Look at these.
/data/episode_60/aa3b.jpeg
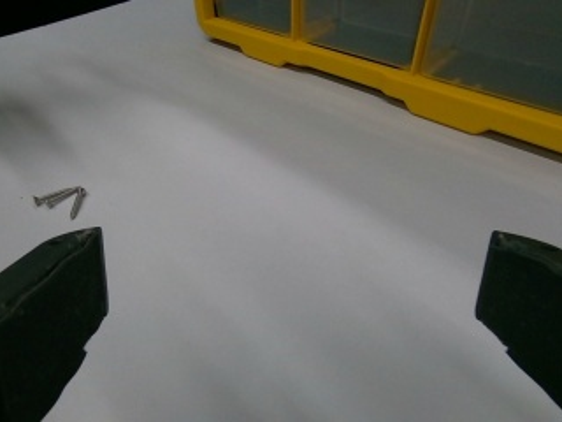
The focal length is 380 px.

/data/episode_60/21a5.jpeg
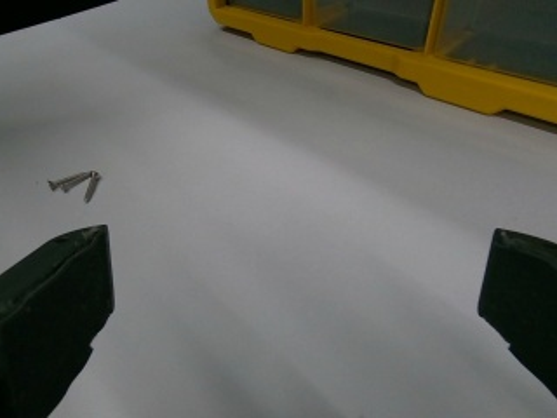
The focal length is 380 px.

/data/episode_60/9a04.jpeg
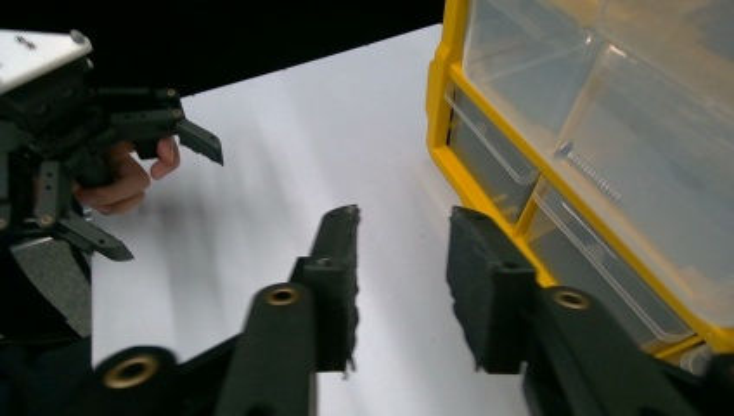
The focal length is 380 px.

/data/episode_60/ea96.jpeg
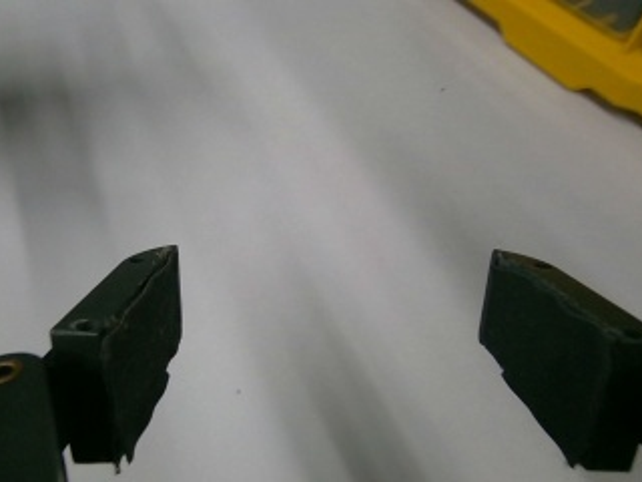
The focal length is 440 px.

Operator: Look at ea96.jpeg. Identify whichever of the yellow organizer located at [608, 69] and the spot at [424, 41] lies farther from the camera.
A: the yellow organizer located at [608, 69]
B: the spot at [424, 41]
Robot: B
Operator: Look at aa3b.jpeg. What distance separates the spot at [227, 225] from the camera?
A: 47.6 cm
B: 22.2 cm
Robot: B
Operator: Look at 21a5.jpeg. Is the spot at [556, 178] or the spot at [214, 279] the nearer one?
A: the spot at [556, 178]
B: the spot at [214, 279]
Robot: B
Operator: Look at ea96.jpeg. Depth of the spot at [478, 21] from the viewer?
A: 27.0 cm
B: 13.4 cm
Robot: A
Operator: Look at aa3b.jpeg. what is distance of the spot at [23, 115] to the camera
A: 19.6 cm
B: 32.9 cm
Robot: B
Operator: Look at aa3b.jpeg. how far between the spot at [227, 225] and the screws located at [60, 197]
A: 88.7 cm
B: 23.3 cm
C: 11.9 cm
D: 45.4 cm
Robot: C
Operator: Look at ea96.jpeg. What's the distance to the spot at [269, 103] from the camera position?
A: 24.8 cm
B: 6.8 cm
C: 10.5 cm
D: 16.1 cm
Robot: A
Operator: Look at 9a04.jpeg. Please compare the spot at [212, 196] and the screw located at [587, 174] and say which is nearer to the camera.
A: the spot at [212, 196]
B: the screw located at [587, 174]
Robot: B
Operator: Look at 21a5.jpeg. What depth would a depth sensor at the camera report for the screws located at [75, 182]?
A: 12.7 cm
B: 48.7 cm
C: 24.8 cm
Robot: C
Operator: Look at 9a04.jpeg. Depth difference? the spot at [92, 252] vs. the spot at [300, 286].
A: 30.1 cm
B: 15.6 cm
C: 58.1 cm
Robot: B
